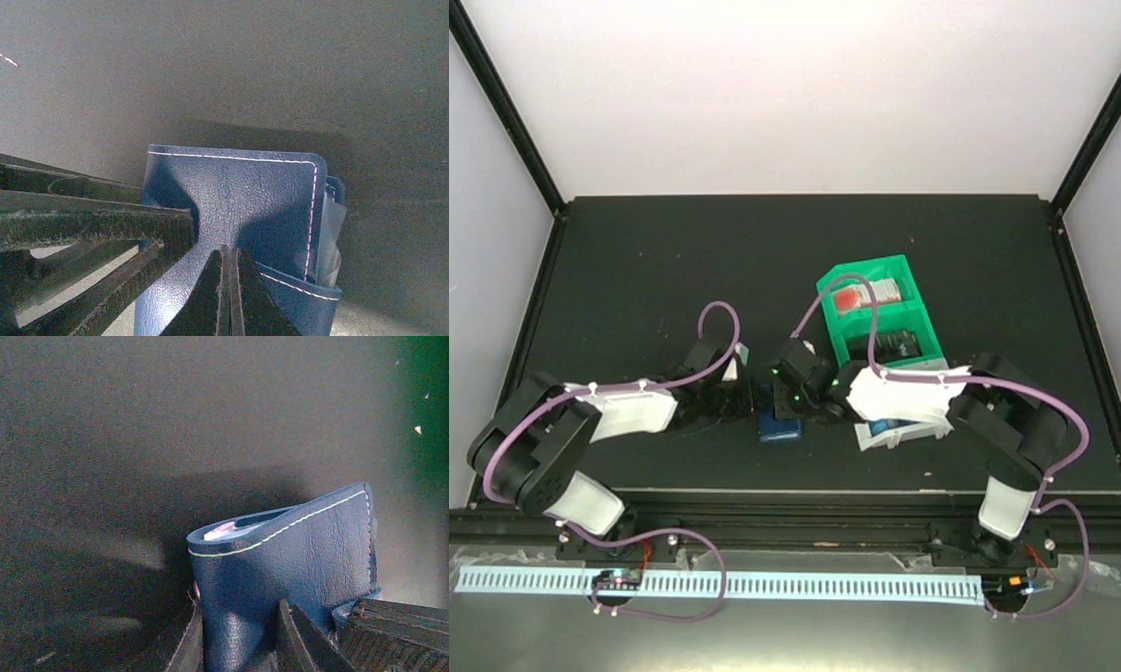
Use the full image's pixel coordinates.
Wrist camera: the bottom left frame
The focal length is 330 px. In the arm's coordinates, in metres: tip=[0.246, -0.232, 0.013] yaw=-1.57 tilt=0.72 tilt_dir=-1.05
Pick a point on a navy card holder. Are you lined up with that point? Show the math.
Navy card holder: pixel (305, 547)
Where the gripper would land if it went straight down: (241, 620)
Error right in the image ≈ 0.013 m
Error up in the image ≈ 0.023 m
Image right, in the arm's axes = (cos(yaw), sin(yaw)) = (cos(-1.57), sin(-1.57)) = (0.001, -1.000)
Image up, in the arm's axes = (-sin(yaw), cos(yaw)) = (1.000, 0.001)
Move = error right · image right + error up · image up = 0.013 · (0.001, -1.000) + 0.023 · (1.000, 0.001) = (0.023, -0.013) m
New position = tip + move = (0.246, -0.232) + (0.023, -0.013) = (0.269, -0.245) m
Distance to move = √(0.023² + (-0.013)²) = 0.026 m
Lined up (within 0.02 m)? 0.026 ≥ 0.02, so no
